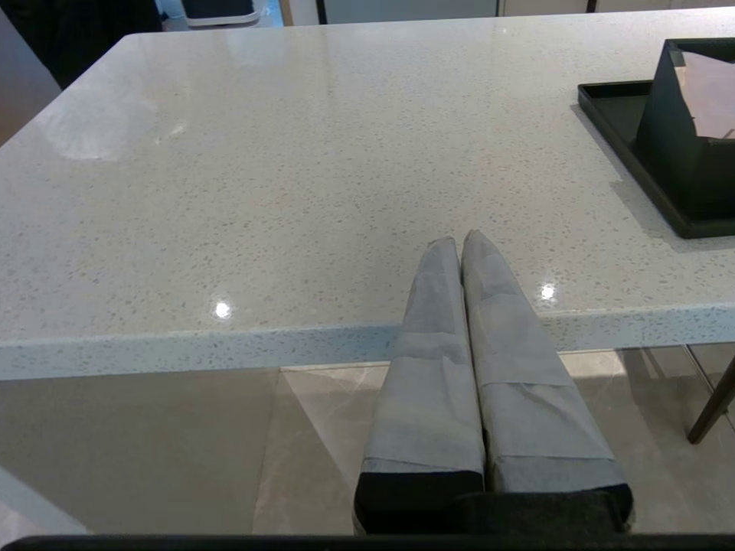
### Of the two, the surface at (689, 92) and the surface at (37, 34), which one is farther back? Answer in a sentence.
Seen from the camera, of the surface at (689, 92) and the surface at (37, 34) the further one is the surface at (37, 34).

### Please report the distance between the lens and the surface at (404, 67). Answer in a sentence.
The surface at (404, 67) lies at roughly 24.3 inches from the camera.

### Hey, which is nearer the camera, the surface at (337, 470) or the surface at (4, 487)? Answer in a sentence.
Measured from the camera, the closer of the surface at (337, 470) and the surface at (4, 487) is the surface at (4, 487).

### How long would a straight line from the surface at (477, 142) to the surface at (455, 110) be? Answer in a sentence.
The direct distance between the surface at (477, 142) and the surface at (455, 110) works out to 2.8 inches.

